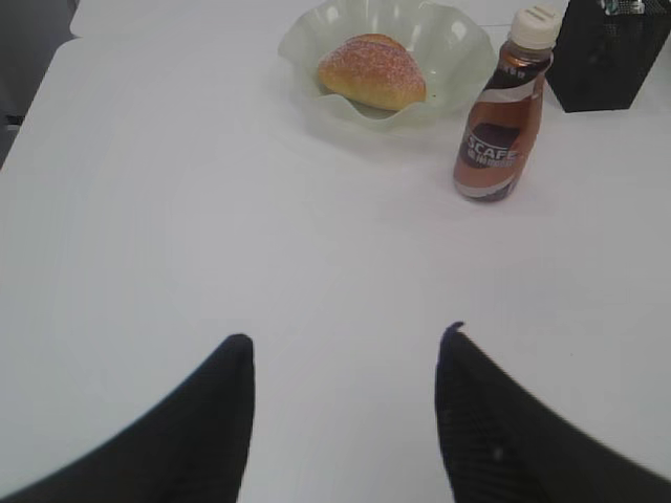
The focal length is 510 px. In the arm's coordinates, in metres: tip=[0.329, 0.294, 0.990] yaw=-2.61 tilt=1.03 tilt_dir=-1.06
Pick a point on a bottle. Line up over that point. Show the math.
Bottle: pixel (504, 117)
Where the gripper would land: below the image
Gap right in the image ~ 0.128 m
Gap up in the image ~ 0.260 m
Image right, in the arm's axes = (cos(yaw), sin(yaw)) = (cos(-2.61), sin(-2.61)) = (-0.862, -0.507)
Image up, in the arm's axes = (-sin(yaw), cos(yaw)) = (0.507, -0.862)
Move = gap right * image right + gap up * image up = 0.128 * (-0.862, -0.507) + 0.260 * (0.507, -0.862) = (0.021, -0.289) m
New position = tip + move = (0.329, 0.294) + (0.021, -0.289) = (0.350, 0.005) m
Distance to move = sqrt(0.021**2 + (-0.289)**2) = 0.290 m
Lined up already (within 0.02 m)? 0.290 >= 0.02, so no
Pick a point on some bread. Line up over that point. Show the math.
Bread: pixel (371, 68)
Where the gripper would land: below the image
Gap right in the image ~ 0.036 m
Gap up in the image ~ 0.378 m
Image right, in the arm's axes = (cos(yaw), sin(yaw)) = (cos(-2.61), sin(-2.61)) = (-0.862, -0.507)
Image up, in the arm's axes = (-sin(yaw), cos(yaw)) = (0.507, -0.862)
Move = gap right * image right + gap up * image up = 0.036 * (-0.862, -0.507) + 0.378 * (0.507, -0.862) = (0.161, -0.344) m
New position = tip + move = (0.329, 0.294) + (0.161, -0.344) = (0.490, -0.050) m
Distance to move = sqrt(0.161**2 + (-0.344)**2) = 0.380 m
Lined up already (within 0.02 m)? 0.380 >= 0.02, so no
